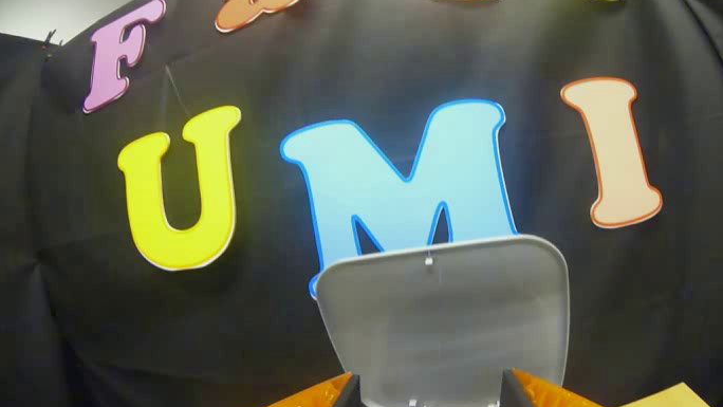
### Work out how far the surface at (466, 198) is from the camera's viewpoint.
The distance between the lens and the surface at (466, 198) is 45.3 centimeters.

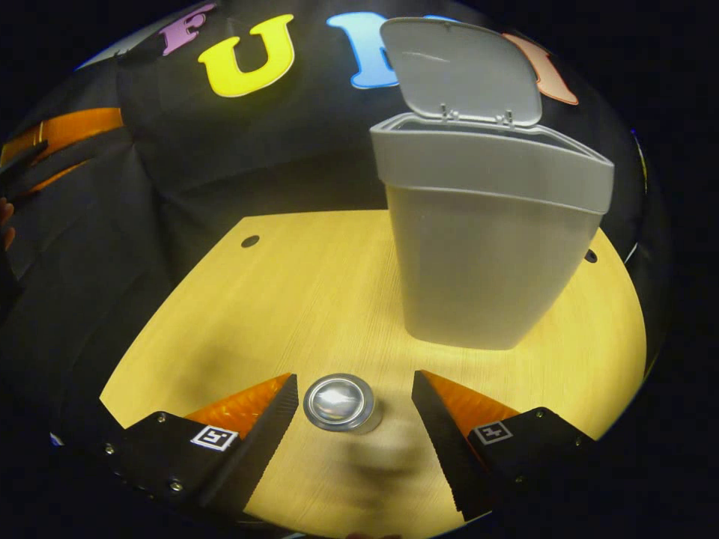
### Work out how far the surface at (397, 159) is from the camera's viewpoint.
The distance between the lens and the surface at (397, 159) is 12.8 centimeters.

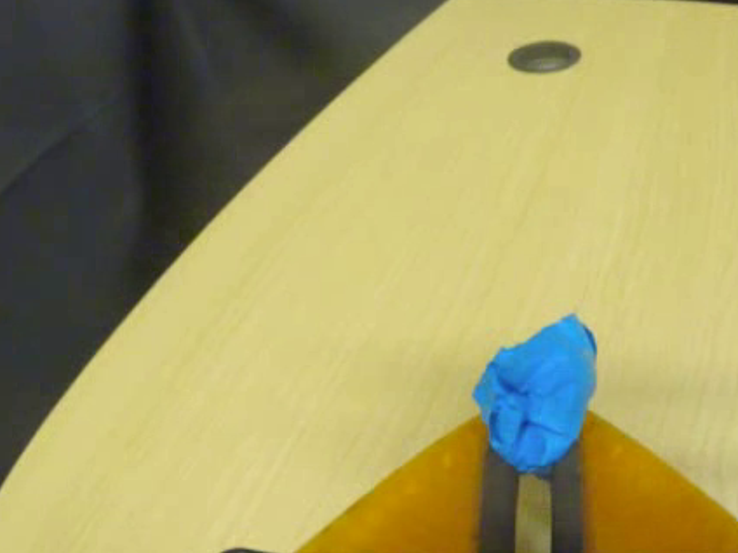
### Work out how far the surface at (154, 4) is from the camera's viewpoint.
The distance between the lens and the surface at (154, 4) is 66.7 centimeters.

